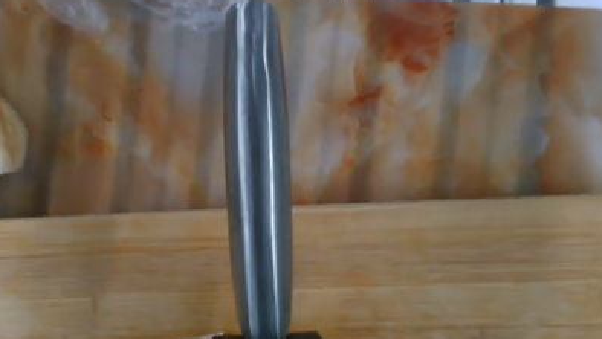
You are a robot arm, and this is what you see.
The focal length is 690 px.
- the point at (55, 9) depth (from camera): 34.3 cm
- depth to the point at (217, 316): 32.9 cm
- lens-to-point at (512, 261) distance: 32.4 cm
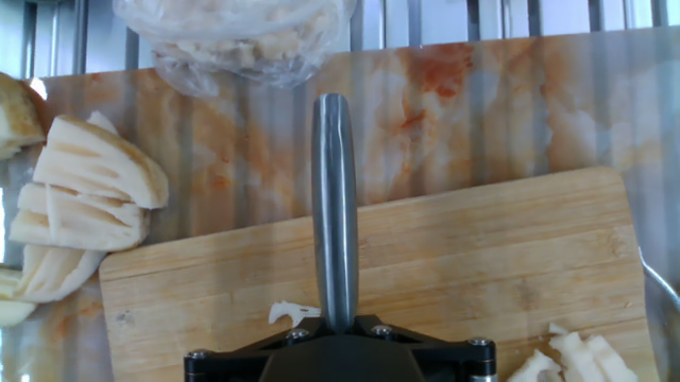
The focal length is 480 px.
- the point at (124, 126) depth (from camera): 34.3 cm
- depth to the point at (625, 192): 29.5 cm
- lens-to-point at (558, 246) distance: 29.5 cm
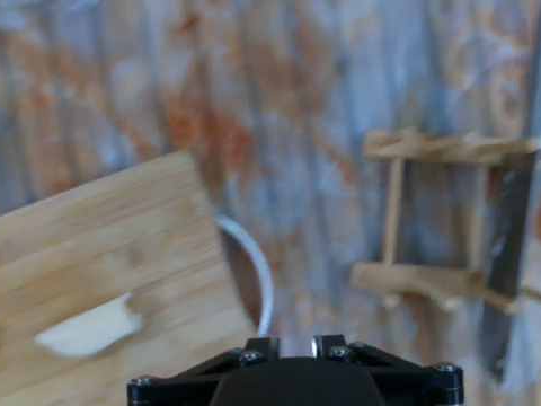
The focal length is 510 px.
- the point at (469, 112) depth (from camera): 44.3 cm
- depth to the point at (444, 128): 44.5 cm
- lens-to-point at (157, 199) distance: 43.1 cm
